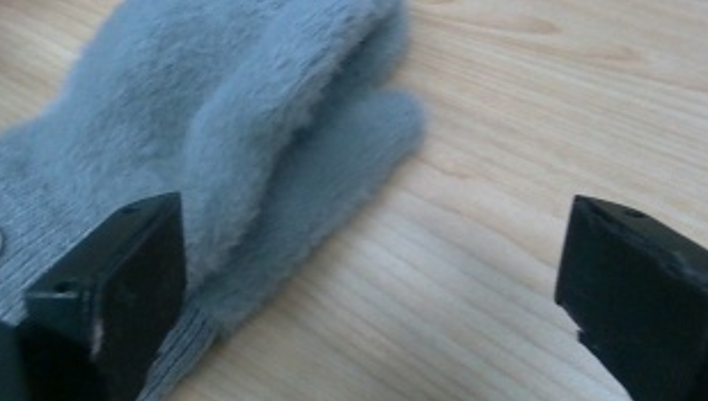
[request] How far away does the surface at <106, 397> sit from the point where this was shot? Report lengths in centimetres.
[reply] 6.5
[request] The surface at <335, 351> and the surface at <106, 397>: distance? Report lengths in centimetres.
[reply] 10.7
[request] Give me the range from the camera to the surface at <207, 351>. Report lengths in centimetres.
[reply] 16.6
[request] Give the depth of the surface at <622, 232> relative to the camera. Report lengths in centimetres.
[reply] 8.5
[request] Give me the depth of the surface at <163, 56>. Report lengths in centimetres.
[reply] 15.7
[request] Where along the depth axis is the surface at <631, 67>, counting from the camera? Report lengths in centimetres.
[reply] 22.4
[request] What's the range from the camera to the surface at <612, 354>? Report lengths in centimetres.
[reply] 8.6
